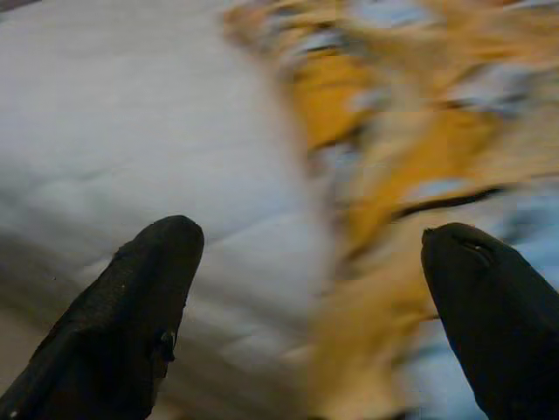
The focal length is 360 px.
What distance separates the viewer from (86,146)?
40.6 centimetres

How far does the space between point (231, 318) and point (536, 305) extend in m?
0.23

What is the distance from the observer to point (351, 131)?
0.933 ft

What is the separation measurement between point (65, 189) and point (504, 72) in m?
0.45

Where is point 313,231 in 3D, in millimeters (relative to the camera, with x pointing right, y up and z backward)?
(24, -15, -276)

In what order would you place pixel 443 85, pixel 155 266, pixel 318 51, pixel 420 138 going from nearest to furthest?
pixel 155 266 < pixel 420 138 < pixel 443 85 < pixel 318 51

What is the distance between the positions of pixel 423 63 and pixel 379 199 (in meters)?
0.16

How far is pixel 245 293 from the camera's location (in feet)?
0.90

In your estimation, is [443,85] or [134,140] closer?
[443,85]

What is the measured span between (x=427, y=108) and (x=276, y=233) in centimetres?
15.6

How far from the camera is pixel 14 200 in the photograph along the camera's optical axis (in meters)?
0.43

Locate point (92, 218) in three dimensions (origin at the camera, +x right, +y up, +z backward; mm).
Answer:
(-201, -7, -376)

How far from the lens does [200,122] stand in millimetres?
390

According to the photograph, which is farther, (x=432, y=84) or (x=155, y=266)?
(x=432, y=84)

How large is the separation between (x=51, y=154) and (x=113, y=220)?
0.14m

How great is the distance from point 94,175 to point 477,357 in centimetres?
39.8

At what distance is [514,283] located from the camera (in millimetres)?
69

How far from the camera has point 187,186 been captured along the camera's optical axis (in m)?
0.33

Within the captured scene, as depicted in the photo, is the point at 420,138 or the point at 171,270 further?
the point at 420,138

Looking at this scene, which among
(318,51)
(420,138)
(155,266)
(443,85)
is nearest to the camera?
(155,266)

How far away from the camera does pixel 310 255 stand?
0.874 ft

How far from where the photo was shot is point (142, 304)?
6.6cm

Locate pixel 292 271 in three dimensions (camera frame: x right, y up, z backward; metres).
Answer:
(0.007, -0.045, -0.267)
